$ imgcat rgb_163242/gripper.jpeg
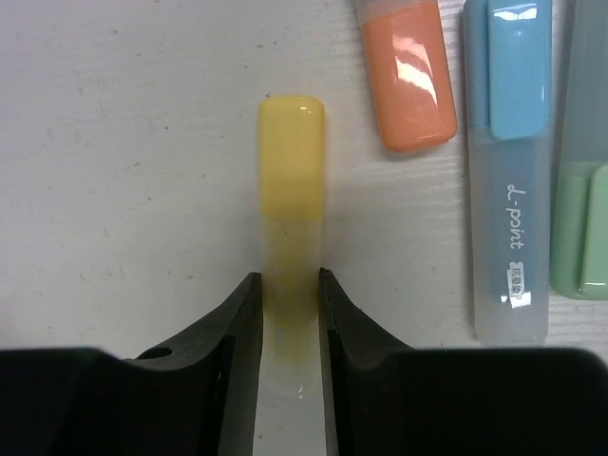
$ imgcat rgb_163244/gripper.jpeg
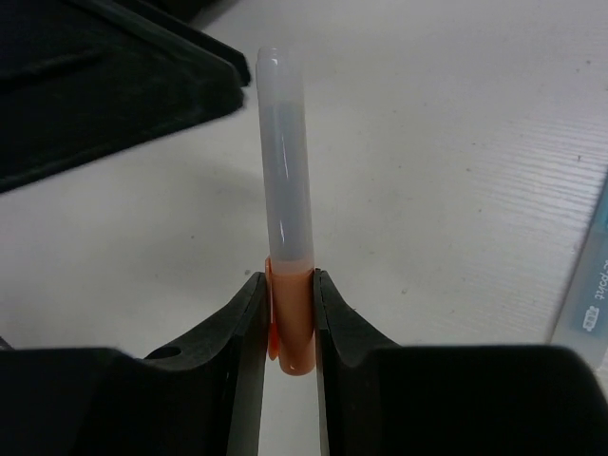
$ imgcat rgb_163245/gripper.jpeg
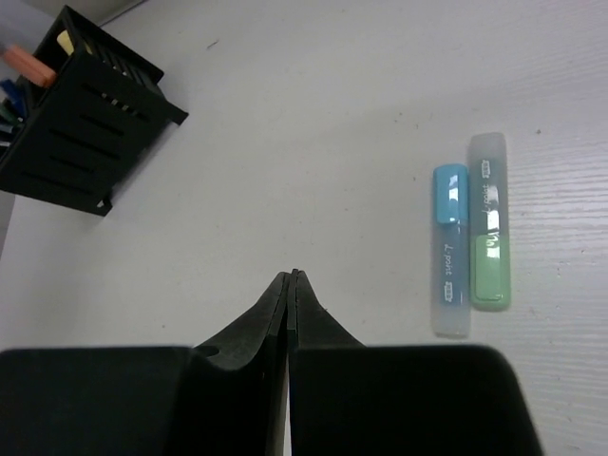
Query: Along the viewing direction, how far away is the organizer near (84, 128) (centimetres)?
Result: 40.0 cm
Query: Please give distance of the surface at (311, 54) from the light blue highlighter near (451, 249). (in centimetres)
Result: 24.3 cm
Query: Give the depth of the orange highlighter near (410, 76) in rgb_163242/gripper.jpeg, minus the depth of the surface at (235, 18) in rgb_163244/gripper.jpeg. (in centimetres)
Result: -24.3 cm
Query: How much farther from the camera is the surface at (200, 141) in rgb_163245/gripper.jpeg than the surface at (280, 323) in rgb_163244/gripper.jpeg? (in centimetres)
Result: 34.1 cm
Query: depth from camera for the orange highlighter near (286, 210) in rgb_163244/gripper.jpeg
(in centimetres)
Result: 13.1 cm
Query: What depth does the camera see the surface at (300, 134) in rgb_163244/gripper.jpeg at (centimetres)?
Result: 13.2 cm
